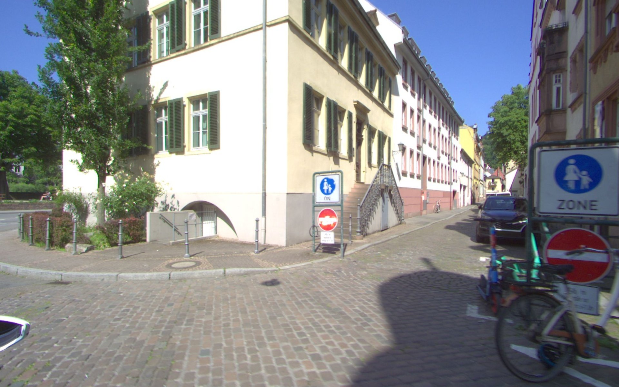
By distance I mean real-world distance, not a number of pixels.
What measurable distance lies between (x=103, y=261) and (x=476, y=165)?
74806mm

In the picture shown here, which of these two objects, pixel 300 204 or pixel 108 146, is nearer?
pixel 300 204

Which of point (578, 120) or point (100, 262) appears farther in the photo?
point (578, 120)

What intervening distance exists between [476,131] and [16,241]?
72.0 metres

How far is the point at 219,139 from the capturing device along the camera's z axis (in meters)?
10.5

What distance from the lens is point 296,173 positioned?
9.67 metres

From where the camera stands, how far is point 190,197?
1128 centimetres

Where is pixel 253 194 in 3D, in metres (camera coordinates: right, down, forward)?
(-1.77, -0.15, 9.88)

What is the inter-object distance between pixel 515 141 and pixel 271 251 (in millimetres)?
48587

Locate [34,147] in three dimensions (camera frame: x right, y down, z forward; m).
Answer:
(-30.64, -5.59, 35.28)

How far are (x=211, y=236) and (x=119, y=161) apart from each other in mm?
4198

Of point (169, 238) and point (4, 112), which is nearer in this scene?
point (169, 238)

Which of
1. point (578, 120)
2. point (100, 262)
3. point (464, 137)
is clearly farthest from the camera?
point (464, 137)

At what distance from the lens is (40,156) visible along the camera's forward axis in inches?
1520

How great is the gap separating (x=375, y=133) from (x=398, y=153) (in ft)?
14.6

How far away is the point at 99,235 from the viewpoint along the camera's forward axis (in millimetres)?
10053

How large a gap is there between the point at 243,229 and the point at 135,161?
20.3 feet

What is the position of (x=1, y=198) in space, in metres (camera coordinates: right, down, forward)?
(-30.63, -0.07, 31.45)

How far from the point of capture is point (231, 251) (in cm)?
825

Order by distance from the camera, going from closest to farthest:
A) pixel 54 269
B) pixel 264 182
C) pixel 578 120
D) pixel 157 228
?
pixel 54 269 → pixel 264 182 → pixel 157 228 → pixel 578 120

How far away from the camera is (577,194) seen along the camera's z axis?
3.54 metres

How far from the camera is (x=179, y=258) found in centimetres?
746

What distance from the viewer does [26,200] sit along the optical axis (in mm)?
33734
